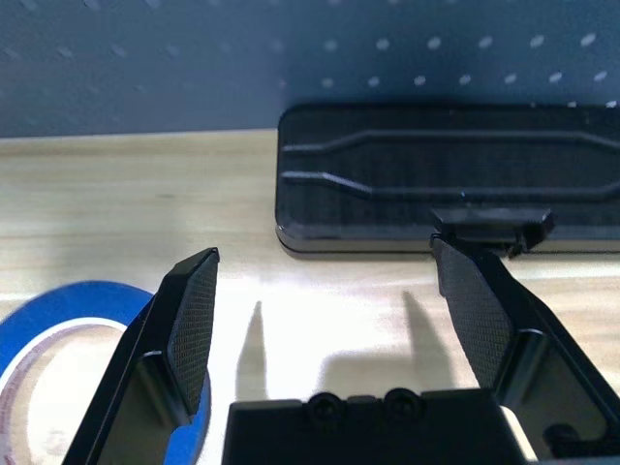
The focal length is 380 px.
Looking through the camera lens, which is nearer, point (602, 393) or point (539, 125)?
point (602, 393)

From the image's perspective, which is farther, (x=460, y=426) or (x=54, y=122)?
(x=54, y=122)

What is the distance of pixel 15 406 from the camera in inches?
7.68

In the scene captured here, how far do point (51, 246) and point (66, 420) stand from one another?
98mm

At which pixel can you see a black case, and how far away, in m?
(447, 180), 0.202 m

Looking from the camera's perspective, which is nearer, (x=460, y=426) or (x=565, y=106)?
(x=460, y=426)

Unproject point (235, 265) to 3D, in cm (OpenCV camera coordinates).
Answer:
(-4.0, 1.9, 22.1)

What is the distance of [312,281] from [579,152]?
16.6 centimetres

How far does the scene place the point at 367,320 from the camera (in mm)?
210

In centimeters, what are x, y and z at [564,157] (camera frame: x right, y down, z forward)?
(14.3, -4.2, 20.8)

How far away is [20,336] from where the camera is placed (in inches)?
8.08

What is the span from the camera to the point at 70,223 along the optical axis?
0.752ft

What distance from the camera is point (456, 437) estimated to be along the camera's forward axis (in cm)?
6.0

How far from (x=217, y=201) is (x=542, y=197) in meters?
0.18

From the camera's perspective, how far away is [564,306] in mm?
204

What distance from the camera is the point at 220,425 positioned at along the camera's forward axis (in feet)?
0.62

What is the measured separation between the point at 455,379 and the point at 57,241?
24.0 centimetres

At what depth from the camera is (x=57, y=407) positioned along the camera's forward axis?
0.642ft
